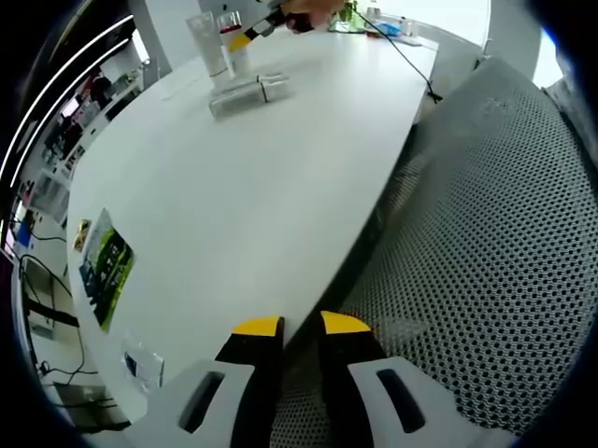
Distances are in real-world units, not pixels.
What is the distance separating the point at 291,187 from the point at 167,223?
13.0 cm

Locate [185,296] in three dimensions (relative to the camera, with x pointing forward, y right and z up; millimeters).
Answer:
(132, -94, -58)

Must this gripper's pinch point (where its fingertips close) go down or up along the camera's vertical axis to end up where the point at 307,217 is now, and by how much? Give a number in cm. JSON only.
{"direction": "up", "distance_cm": 5.5}

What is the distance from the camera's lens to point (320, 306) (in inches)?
4.96

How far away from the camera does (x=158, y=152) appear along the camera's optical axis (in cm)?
23.2

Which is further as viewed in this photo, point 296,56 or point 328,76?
point 296,56

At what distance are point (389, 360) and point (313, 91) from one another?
324 mm

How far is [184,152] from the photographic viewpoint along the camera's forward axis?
21.7cm

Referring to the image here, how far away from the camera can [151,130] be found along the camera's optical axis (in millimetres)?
285

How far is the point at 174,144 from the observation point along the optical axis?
0.234m

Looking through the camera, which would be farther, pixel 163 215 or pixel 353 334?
pixel 163 215

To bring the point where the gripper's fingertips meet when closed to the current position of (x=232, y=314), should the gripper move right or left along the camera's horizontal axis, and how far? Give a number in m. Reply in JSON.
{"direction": "left", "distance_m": 0.048}

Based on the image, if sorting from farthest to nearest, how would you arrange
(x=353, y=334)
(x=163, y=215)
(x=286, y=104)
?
1. (x=286, y=104)
2. (x=163, y=215)
3. (x=353, y=334)

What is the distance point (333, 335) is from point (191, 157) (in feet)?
0.791

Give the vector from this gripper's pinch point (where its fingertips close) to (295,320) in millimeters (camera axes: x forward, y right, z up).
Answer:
(-4, -2, -13)

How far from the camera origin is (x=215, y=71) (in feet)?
0.916

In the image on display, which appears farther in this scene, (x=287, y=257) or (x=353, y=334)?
(x=287, y=257)

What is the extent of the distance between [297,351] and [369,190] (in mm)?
138

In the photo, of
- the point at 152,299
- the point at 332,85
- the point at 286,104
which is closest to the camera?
the point at 152,299

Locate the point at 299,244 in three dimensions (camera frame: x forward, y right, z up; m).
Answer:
(0.145, -0.002, -0.015)

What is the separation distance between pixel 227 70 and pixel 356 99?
0.279 m

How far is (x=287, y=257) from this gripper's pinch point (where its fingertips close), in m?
0.033

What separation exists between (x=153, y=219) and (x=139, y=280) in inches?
2.67

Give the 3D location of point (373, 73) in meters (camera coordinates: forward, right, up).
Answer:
(0.289, 0.139, 0.298)

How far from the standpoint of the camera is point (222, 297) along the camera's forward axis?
131 millimetres

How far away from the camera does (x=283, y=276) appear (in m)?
0.135

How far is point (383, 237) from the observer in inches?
6.11
